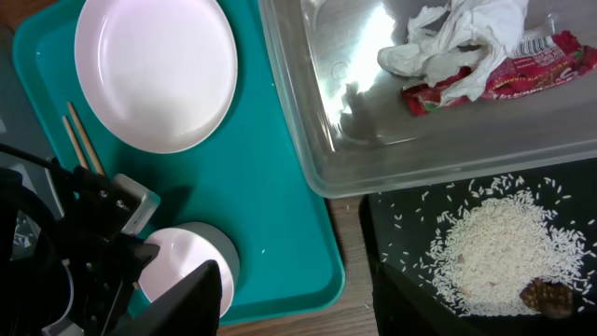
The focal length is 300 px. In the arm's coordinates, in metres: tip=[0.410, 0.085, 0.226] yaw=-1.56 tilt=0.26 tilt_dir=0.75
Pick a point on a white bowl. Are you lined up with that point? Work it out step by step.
White bowl: at (191, 243)
Where the gripper would land: (335, 150)
Error right in the image ~ -0.166 m
Error up in the image ~ -0.120 m
Image right, in the arm's axes = (cos(yaw), sin(yaw)) = (cos(-1.56), sin(-1.56)) = (0.011, -1.000)
Image up, in the arm's axes = (-sin(yaw), cos(yaw)) = (1.000, 0.011)
Move = error right * image right + error up * image up = -0.166 * (0.011, -1.000) + (-0.120) * (1.000, 0.011) = (-0.122, 0.165) m
Goal = tip + move = (0.410, 0.085) + (-0.122, 0.165) = (0.288, 0.250) m
Distance to move = sqrt((-0.122)**2 + 0.165**2) = 0.205 m
Lined up (within 0.02 m)? 0.205 >= 0.02, so no
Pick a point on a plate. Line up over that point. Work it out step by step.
Plate: at (156, 61)
Where the gripper would land: (335, 150)
Error right in the image ~ -0.194 m
Error up in the image ~ 0.088 m
Image right, in the arm's axes = (cos(yaw), sin(yaw)) = (cos(-1.56), sin(-1.56)) = (0.011, -1.000)
Image up, in the arm's axes = (-sin(yaw), cos(yaw)) = (1.000, 0.011)
Move = error right * image right + error up * image up = -0.194 * (0.011, -1.000) + 0.088 * (1.000, 0.011) = (0.086, 0.195) m
Goal = tip + move = (0.410, 0.085) + (0.086, 0.195) = (0.496, 0.280) m
Distance to move = sqrt(0.086**2 + 0.195**2) = 0.213 m
Lined up to begin with (within 0.02 m)? 0.213 >= 0.02, so no
